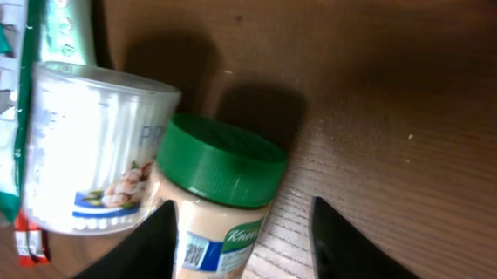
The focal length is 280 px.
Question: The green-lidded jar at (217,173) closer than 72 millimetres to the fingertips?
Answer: Yes

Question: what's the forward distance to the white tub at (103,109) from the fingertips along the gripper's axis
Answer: 2.2 inches

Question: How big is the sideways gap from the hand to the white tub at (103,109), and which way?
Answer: Left 2.6 inches

